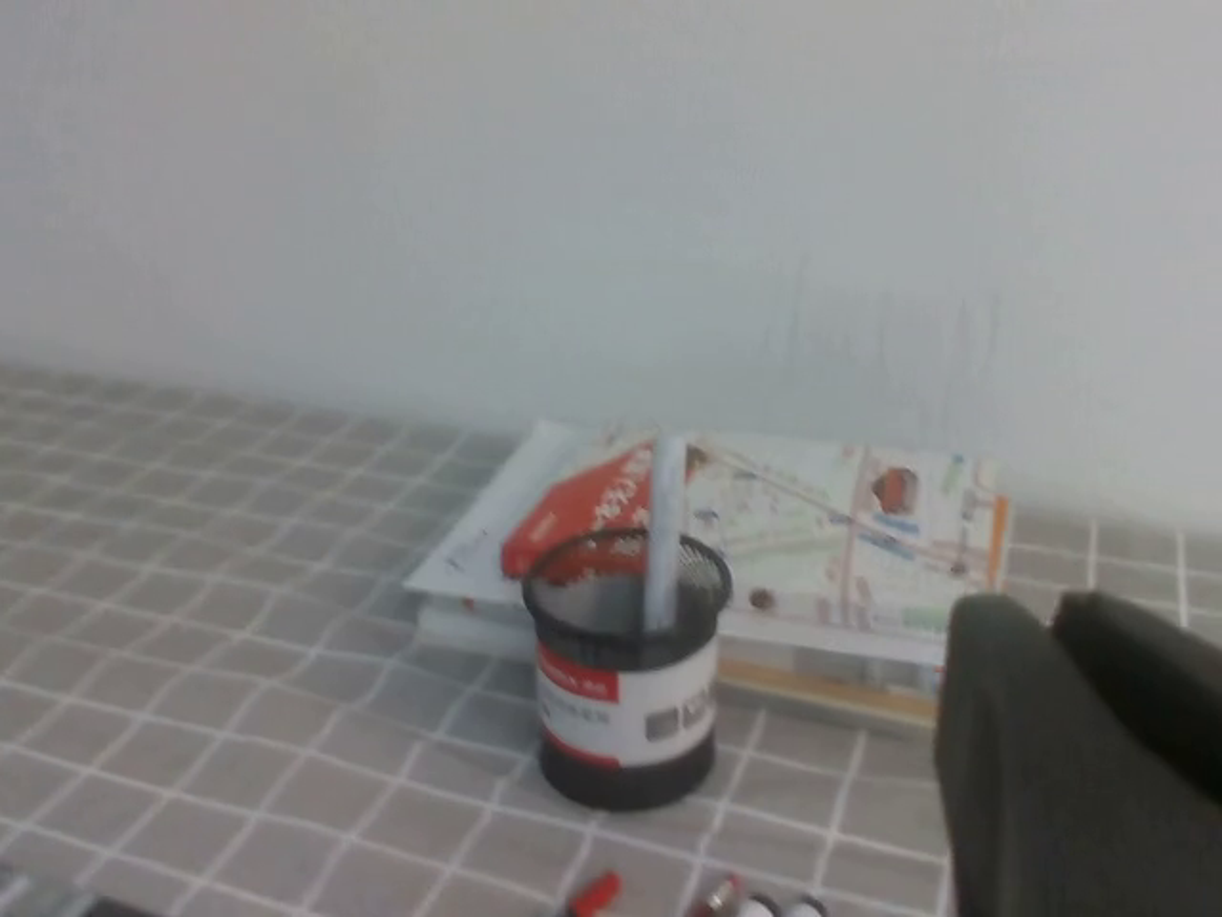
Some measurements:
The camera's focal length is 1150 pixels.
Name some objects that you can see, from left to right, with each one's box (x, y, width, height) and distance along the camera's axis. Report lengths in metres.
- book: [500, 428, 508, 212]; 0.614 m
- black mesh pen holder: [523, 529, 208, 281]; 0.491 m
- white pen: [643, 436, 44, 194]; 0.511 m

